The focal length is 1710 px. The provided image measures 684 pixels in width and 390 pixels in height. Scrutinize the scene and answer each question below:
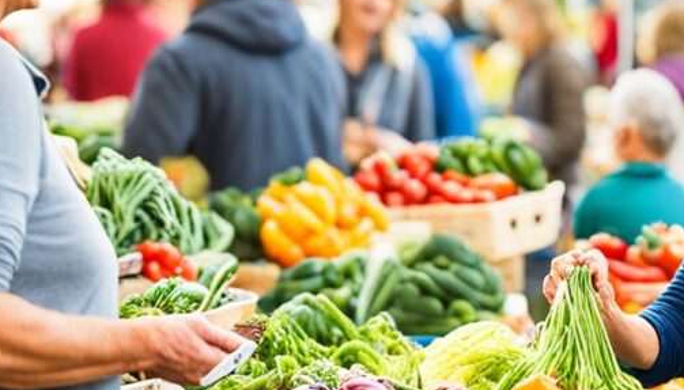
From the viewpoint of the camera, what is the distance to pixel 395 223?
289 inches

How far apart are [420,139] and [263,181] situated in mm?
1759

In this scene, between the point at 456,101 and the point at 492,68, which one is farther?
the point at 492,68

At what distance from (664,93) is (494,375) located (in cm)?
348

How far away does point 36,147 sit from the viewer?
2667 mm

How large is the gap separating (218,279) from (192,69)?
300cm

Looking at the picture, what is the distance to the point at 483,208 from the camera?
289 inches

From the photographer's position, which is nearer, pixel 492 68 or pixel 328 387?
pixel 328 387

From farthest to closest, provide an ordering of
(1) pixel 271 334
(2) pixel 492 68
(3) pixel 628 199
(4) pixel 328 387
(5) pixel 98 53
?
(2) pixel 492 68 → (5) pixel 98 53 → (3) pixel 628 199 → (1) pixel 271 334 → (4) pixel 328 387

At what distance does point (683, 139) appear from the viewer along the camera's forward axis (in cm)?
945

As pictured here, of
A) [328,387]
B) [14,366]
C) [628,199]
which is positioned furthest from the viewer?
[628,199]

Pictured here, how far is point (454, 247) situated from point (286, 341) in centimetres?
208

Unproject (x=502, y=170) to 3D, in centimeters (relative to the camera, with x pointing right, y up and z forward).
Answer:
(75, 12, 799)

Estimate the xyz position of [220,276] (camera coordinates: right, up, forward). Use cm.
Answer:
(-33, -23, 474)

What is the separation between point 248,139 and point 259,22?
0.53 metres

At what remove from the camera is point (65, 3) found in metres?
23.3

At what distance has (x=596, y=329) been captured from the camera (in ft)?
12.1

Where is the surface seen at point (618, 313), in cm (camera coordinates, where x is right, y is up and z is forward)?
(61, -26, 375)

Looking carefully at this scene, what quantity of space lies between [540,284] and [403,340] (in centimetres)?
490

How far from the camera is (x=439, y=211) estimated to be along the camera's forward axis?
7418 mm

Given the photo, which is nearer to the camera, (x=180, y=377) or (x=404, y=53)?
(x=180, y=377)

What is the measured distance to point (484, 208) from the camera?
734 cm

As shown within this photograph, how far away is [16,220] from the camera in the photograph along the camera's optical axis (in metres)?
2.61
